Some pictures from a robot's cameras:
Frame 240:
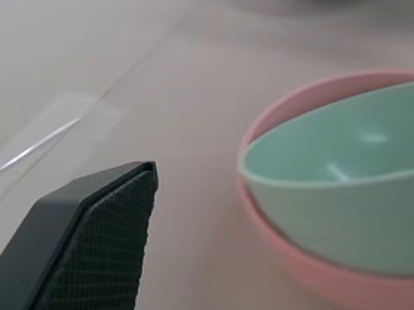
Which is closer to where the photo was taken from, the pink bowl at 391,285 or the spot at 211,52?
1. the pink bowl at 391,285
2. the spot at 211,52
1.
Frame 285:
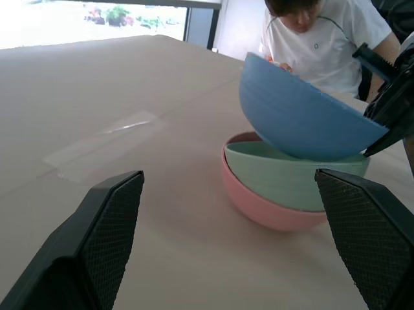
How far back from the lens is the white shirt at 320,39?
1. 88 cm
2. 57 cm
1.
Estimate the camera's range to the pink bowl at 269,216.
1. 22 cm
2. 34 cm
1.
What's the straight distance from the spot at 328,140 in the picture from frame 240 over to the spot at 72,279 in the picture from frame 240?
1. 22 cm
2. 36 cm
1.
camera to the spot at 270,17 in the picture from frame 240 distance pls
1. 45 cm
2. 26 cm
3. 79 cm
1.
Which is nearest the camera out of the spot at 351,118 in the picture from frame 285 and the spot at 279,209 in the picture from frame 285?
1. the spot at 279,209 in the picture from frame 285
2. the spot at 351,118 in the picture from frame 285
2.
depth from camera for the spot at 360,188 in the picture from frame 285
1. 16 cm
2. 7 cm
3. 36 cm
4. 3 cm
2.
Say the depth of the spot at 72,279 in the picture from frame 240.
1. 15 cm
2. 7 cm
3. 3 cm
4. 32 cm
2.
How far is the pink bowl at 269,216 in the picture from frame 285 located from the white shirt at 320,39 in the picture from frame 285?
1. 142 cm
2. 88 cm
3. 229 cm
2.
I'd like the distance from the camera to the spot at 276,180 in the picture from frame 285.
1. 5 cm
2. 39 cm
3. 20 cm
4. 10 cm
3.
